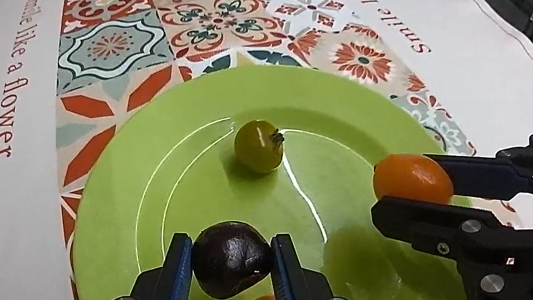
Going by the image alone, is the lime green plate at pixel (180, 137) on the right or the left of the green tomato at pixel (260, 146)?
Left.
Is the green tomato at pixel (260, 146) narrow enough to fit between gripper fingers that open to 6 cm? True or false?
True.
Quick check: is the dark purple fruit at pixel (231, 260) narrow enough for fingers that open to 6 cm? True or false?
True.
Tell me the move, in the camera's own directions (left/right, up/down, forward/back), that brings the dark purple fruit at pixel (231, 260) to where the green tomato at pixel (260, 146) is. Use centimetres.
Right 1.5 cm; up 4.0 cm; forward 6.7 cm.
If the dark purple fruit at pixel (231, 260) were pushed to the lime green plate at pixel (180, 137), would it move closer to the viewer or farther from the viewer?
Farther.
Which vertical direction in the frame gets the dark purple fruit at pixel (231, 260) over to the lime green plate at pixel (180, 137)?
Up.
